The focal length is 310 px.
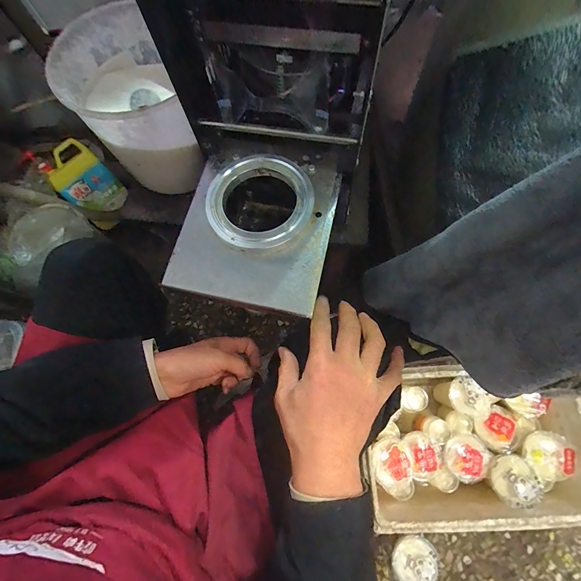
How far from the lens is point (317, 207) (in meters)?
0.373

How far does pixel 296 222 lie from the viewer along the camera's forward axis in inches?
13.88

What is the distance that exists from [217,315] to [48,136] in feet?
2.180

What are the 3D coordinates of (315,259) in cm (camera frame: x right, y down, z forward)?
(2.8, -3.5, 35.0)

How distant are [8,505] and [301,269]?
425mm

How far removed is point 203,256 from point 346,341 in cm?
19.1

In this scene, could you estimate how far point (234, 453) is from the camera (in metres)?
0.371

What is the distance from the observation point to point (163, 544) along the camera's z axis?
0.319 m

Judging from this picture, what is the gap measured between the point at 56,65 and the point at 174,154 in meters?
0.172

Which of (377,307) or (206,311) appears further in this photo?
(206,311)

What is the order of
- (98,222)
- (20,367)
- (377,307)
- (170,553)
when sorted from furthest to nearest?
(98,222) > (377,307) > (20,367) > (170,553)

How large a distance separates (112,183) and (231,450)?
79.3 cm

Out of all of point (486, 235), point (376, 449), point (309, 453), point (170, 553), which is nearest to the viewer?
point (486, 235)

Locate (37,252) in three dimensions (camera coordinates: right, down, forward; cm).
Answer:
(-62.0, -9.4, 75.3)

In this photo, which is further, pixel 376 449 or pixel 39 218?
pixel 39 218

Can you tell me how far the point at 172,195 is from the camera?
1.696 feet

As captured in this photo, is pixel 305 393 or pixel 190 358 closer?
pixel 305 393

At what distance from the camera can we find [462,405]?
673 mm

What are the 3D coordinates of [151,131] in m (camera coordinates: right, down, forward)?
(-0.175, -0.200, 0.387)

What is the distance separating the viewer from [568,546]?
2.291 feet

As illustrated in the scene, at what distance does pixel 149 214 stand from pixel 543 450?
0.908m

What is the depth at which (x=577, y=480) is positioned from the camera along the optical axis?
1.935 ft

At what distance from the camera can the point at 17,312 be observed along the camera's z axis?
1.850 feet
